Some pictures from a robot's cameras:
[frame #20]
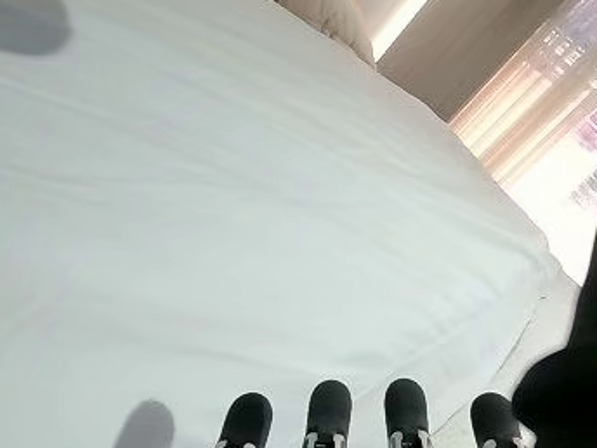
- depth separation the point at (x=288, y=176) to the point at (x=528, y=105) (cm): 238.3
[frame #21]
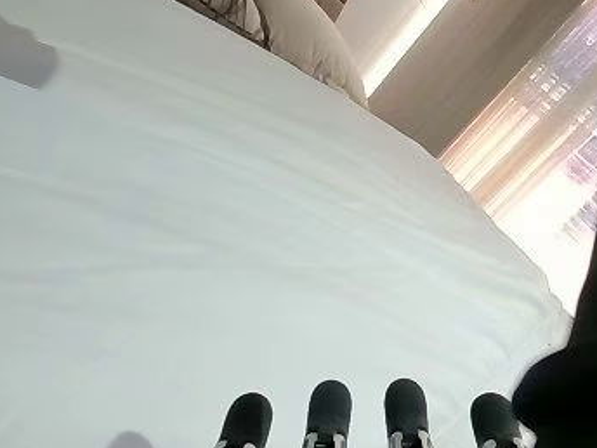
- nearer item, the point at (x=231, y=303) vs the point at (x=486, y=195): point at (x=231, y=303)
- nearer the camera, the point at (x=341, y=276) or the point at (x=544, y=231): point at (x=341, y=276)
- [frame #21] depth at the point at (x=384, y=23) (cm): 268.7
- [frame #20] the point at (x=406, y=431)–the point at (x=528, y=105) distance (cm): 300.4
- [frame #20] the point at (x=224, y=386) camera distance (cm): 21.3
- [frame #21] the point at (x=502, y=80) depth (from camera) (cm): 276.9
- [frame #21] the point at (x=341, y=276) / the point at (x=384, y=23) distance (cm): 253.4
